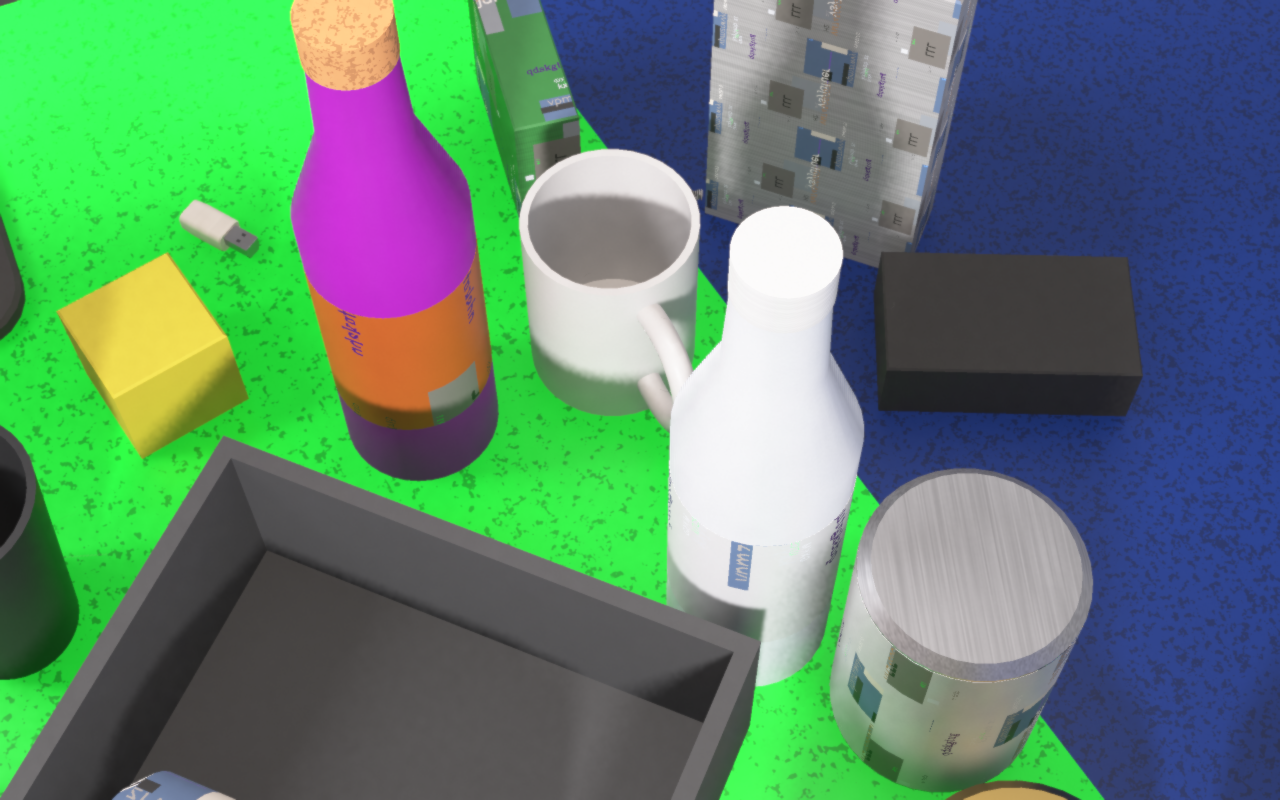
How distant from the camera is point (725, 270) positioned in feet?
2.561

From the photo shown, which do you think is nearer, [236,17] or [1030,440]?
[1030,440]

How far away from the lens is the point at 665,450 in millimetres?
736

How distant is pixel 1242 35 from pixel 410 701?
0.477m

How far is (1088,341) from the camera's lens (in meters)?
0.724

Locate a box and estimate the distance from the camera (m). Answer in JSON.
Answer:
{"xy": [523, 90], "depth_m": 0.738}

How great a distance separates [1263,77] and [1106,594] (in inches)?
10.66

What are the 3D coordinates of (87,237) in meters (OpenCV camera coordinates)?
(-0.232, -0.068, 0.789)

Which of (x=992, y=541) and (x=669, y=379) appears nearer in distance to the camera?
(x=992, y=541)

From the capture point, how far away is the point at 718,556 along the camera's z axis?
0.601 metres

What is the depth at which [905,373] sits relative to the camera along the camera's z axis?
720 mm

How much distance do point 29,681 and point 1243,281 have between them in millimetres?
504

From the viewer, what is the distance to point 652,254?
75.0 centimetres

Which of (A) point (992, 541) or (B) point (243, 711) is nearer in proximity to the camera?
(A) point (992, 541)

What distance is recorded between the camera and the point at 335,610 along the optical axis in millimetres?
698

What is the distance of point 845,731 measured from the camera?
2.181ft

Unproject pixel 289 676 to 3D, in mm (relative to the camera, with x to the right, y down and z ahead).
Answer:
(-128, 101, 685)

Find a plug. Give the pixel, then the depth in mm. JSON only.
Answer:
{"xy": [217, 229], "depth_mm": 778}

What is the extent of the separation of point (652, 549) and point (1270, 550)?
9.23 inches
